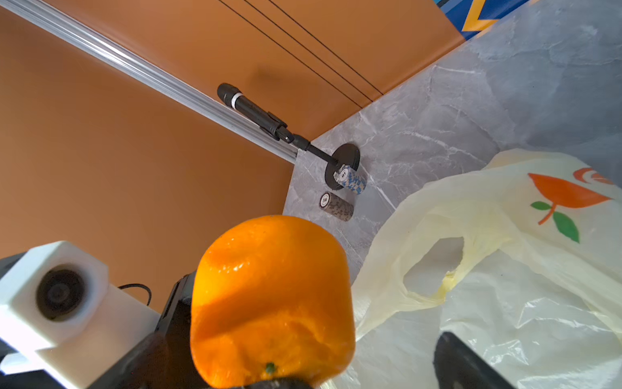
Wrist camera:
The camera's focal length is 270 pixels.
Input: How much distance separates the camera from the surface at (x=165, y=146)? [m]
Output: 0.760 m
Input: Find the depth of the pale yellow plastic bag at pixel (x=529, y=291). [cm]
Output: 30.0 cm
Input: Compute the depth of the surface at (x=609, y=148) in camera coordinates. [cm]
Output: 29.2 cm
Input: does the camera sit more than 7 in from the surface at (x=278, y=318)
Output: No
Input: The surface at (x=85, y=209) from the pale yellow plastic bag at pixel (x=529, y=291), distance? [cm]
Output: 84.8 cm
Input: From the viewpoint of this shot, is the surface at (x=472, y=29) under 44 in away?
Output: Yes
